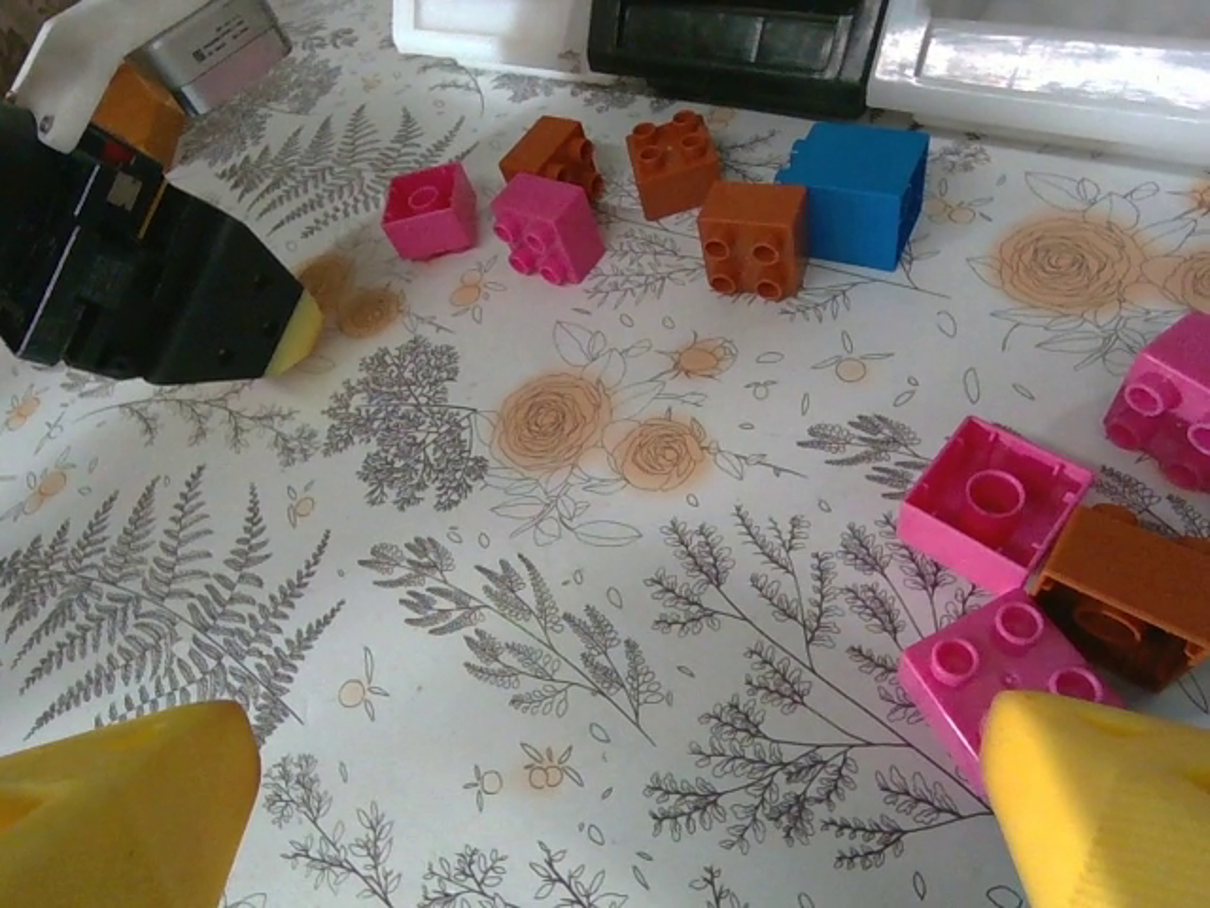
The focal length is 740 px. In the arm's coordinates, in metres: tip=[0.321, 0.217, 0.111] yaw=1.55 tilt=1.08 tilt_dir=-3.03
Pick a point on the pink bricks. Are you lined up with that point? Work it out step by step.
Pink bricks: pixel (993, 502)
Where the gripper would land, going straight down: (718, 843)
Offset right in the image: about 0.077 m
Offset up in the image: about 0.070 m
Image right, in the arm's axes = (cos(yaw), sin(yaw)) = (cos(1.55), sin(1.55)) = (0.021, 1.000)
Image up, in the arm's axes = (-sin(yaw), cos(yaw)) = (-1.000, 0.021)
Move = offset right * image right + offset up * image up = 0.077 * (0.021, 1.000) + 0.070 * (-1.000, 0.021) = (-0.068, 0.078) m
New position = tip + move = (0.321, 0.217) + (-0.068, 0.078) = (0.253, 0.295) m
Length of the move = sqrt((-0.068)^2 + 0.078^2) = 0.103 m
Lined up (within 0.02 m)? 0.103 >= 0.02, so no
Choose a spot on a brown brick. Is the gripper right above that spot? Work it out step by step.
Brown brick: pixel (1135, 587)
Where the gripper would land, going straight down: (718, 843)
Offset right in the image: about 0.092 m
Offset up in the image: about 0.038 m
Image right, in the arm's axes = (cos(yaw), sin(yaw)) = (cos(1.55), sin(1.55)) = (0.021, 1.000)
Image up, in the arm's axes = (-sin(yaw), cos(yaw)) = (-1.000, 0.021)
Move = offset right * image right + offset up * image up = 0.092 * (0.021, 1.000) + 0.038 * (-1.000, 0.021) = (-0.036, 0.093) m
New position = tip + move = (0.321, 0.217) + (-0.036, 0.093) = (0.285, 0.310) m
Length of the move = sqrt((-0.036)^2 + 0.093^2) = 0.100 m
Lined up (within 0.02 m)? 0.100 >= 0.02, so no
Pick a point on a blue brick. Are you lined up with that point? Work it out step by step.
Blue brick: pixel (861, 192)
Where the gripper would land, going straight down: (718, 843)
Offset right in the image: about 0.065 m
Offset up in the image: about 0.172 m
Image right, in the arm's axes = (cos(yaw), sin(yaw)) = (cos(1.55), sin(1.55)) = (0.021, 1.000)
Image up, in the arm's axes = (-sin(yaw), cos(yaw)) = (-1.000, 0.021)
Move = offset right * image right + offset up * image up = 0.065 * (0.021, 1.000) + 0.172 * (-1.000, 0.021) = (-0.171, 0.069) m
New position = tip + move = (0.321, 0.217) + (-0.171, 0.069) = (0.150, 0.286) m
Length of the move = sqrt((-0.171)^2 + 0.069^2) = 0.184 m
Lined up (within 0.02 m)? 0.184 >= 0.02, so no
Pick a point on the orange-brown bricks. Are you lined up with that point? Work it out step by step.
Orange-brown bricks: pixel (751, 237)
Where the gripper would land, going straight down: (718, 843)
Offset right in the image: about 0.031 m
Offset up in the image: about 0.168 m
Image right, in the arm's axes = (cos(yaw), sin(yaw)) = (cos(1.55), sin(1.55)) = (0.021, 1.000)
Image up, in the arm's axes = (-sin(yaw), cos(yaw)) = (-1.000, 0.021)
Move = offset right * image right + offset up * image up = 0.031 * (0.021, 1.000) + 0.168 * (-1.000, 0.021) = (-0.167, 0.035) m
New position = tip + move = (0.321, 0.217) + (-0.167, 0.035) = (0.154, 0.252) m
Length of the move = sqrt((-0.167)^2 + 0.035^2) = 0.171 m
Lined up (within 0.02 m)? 0.171 >= 0.02, so no
